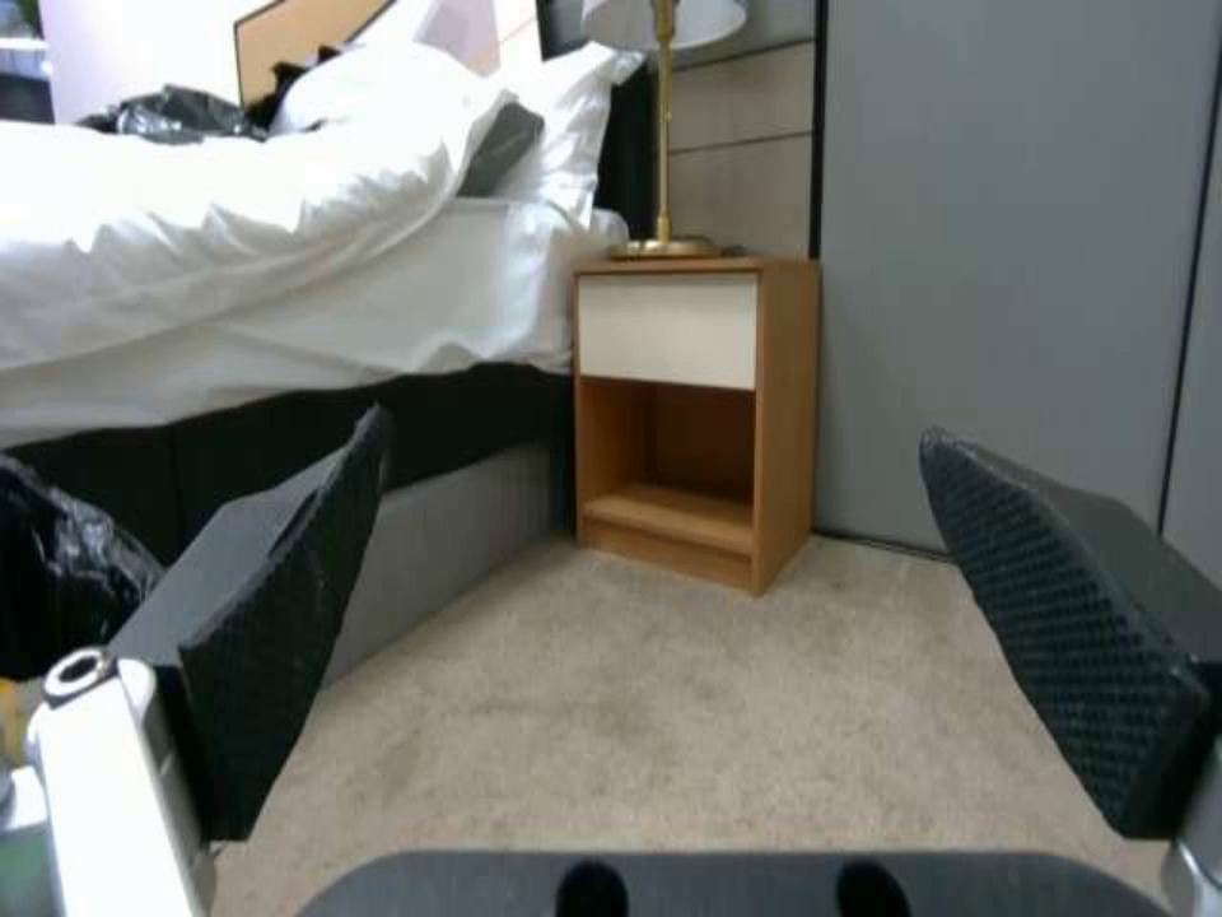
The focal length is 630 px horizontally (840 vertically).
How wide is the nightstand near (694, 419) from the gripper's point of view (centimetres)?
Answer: 45.6 centimetres
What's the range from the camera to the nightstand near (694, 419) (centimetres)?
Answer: 131.2 centimetres
